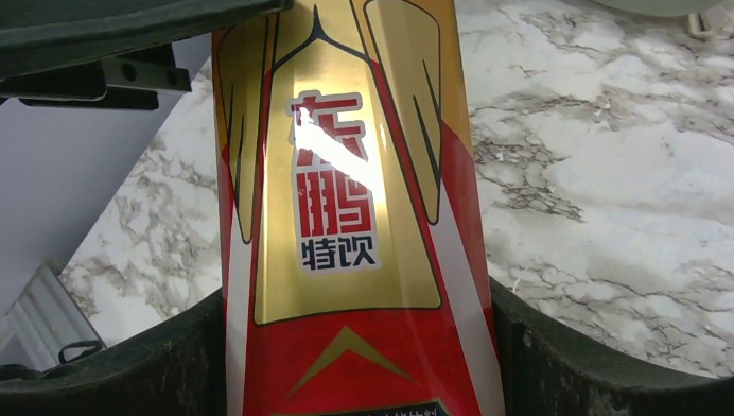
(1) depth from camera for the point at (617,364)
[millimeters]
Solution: 73 mm
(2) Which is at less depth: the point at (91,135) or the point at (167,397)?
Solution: the point at (167,397)
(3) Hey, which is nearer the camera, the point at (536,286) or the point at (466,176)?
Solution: the point at (466,176)
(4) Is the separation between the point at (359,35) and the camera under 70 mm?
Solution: no
